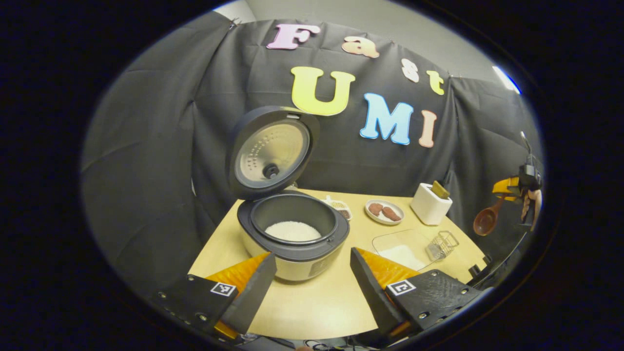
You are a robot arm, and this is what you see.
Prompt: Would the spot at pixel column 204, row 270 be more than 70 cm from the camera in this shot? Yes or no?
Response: no

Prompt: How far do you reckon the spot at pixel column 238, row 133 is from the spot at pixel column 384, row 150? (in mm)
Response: roughly 843 mm

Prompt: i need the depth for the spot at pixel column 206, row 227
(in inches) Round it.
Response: roughly 33 in

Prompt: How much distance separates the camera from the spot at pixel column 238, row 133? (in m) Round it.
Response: roughly 0.24 m

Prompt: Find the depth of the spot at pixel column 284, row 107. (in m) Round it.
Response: roughly 0.29 m

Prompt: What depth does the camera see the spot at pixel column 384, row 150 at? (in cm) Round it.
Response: roughly 86 cm

